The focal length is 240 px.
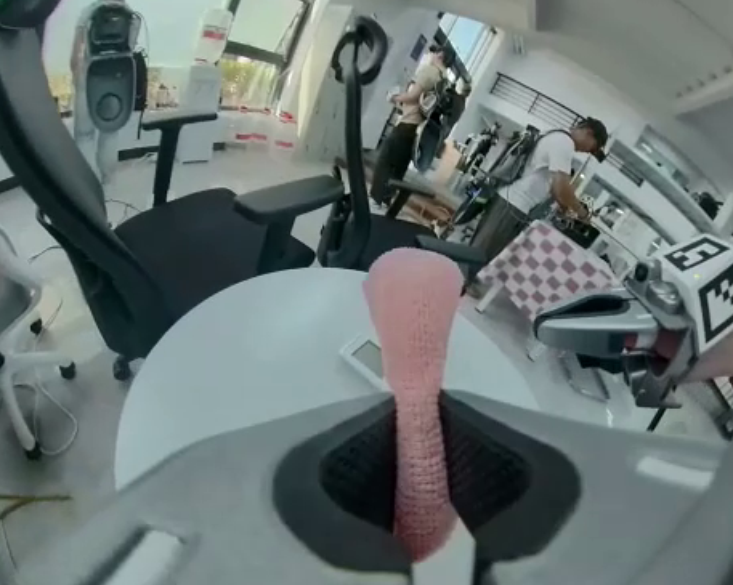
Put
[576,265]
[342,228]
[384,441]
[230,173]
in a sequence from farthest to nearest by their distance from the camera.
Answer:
1. [230,173]
2. [576,265]
3. [342,228]
4. [384,441]

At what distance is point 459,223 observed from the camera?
1.869 meters

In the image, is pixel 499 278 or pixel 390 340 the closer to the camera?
pixel 390 340

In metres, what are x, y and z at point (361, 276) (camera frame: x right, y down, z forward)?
(-0.009, -0.027, 0.416)

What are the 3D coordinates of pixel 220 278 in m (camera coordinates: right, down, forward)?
(-0.374, -0.032, 0.598)

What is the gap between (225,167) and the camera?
2.057 metres

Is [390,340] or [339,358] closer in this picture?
[390,340]

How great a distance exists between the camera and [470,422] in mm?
73

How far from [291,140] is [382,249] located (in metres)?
2.524

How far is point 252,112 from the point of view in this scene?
2.346m

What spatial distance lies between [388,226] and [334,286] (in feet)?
2.627

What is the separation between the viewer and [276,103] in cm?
258.5

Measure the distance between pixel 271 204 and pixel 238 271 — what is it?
1.000 ft

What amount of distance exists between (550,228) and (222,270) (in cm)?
158.7

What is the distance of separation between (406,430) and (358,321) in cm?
25.8

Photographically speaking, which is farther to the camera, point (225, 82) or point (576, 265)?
point (225, 82)

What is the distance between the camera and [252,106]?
8.111 ft

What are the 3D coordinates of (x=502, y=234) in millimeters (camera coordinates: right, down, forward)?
(928, -398, 1459)

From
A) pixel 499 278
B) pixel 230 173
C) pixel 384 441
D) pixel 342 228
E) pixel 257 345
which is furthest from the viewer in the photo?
pixel 230 173

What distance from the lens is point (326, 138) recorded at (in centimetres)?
283.9

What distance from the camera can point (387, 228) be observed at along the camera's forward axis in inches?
42.74

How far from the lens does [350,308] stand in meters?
0.358

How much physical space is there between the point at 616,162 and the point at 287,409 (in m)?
3.319
